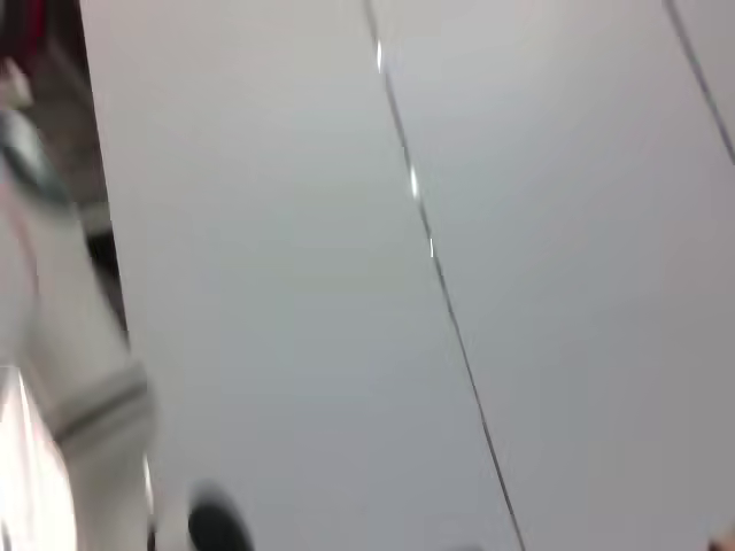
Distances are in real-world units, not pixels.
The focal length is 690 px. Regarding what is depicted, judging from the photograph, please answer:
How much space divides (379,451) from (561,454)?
0.660 ft

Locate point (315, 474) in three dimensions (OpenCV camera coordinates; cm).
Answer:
(-6.7, 22.2, 78.4)

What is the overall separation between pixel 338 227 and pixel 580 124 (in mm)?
332

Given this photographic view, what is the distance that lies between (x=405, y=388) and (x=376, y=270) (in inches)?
5.77

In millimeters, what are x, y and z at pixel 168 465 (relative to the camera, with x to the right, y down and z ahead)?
(-236, 215, 800)

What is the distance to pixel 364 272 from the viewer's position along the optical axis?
84.0cm

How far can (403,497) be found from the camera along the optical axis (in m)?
0.77

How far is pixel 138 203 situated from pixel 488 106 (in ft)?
1.51

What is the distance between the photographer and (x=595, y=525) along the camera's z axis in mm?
753

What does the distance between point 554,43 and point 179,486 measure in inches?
28.30

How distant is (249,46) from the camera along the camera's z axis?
0.93 meters

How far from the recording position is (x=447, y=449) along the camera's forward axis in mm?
782

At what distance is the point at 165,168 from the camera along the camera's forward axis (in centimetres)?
89.2

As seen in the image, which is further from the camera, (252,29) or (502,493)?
(252,29)

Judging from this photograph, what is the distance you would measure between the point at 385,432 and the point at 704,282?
1.346 feet

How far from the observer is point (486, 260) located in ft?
2.75

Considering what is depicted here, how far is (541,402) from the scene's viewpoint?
2.594 ft

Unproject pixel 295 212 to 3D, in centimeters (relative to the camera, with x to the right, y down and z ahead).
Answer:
(-9.9, -8.0, 86.5)

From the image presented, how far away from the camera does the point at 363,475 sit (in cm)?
78.0

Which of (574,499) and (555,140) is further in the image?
(555,140)
